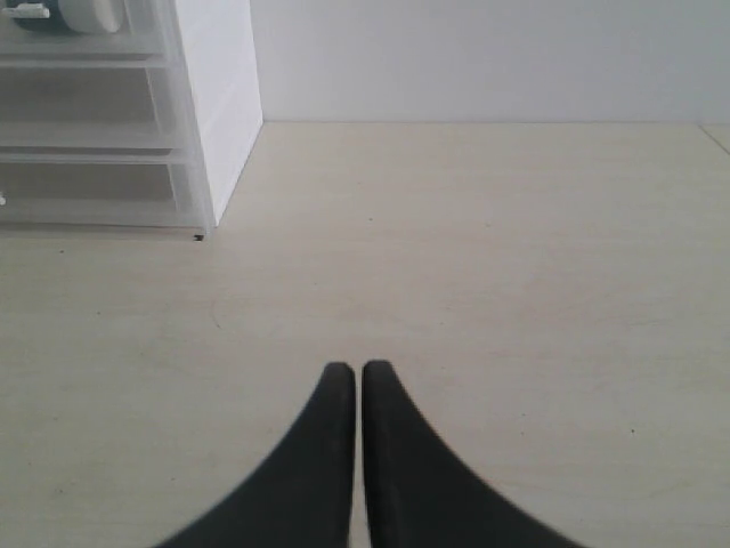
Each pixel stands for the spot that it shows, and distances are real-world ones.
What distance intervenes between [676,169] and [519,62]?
19.6 centimetres

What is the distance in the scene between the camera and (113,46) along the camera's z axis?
1.289 feet

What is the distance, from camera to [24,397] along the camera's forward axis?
0.335 meters

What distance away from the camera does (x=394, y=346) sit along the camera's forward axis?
367mm

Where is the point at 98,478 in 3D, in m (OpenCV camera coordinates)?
(-0.136, 0.118, 0.292)

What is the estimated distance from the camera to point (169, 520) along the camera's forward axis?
0.274 metres

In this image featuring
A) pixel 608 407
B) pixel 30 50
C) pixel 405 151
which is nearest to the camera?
pixel 608 407

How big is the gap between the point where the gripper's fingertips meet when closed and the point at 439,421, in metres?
0.213

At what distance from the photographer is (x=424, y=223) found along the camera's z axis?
1.600 ft

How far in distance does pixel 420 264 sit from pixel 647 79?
0.380 meters

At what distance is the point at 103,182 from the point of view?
0.461 metres

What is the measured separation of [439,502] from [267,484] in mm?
22

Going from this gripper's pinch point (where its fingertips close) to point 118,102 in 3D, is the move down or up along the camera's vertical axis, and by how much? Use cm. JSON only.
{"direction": "up", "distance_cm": 14.3}

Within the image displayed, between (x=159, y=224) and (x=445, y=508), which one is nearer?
(x=445, y=508)

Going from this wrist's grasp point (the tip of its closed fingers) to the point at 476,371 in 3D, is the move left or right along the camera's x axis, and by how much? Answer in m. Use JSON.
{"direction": "right", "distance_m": 0.070}

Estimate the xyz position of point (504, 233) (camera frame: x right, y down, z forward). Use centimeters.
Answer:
(11.9, -1.4, 47.4)

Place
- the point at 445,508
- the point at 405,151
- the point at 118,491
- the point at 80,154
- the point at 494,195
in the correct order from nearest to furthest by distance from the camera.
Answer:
the point at 445,508 → the point at 118,491 → the point at 80,154 → the point at 494,195 → the point at 405,151

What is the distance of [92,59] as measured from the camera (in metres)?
0.398

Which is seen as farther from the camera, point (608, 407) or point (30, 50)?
point (30, 50)

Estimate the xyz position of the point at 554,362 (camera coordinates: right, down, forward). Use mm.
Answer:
(120, 71, 355)

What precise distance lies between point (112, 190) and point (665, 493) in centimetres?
43.6

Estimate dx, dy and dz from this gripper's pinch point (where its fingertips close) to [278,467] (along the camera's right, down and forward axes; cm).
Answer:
(-1.1, -0.2, -4.3)

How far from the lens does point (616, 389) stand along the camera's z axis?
338 millimetres

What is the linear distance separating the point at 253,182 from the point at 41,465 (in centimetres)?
31.5

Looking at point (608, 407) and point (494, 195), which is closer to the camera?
point (608, 407)

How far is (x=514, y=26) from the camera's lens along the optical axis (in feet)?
1.960

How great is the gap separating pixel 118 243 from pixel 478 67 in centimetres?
41.4
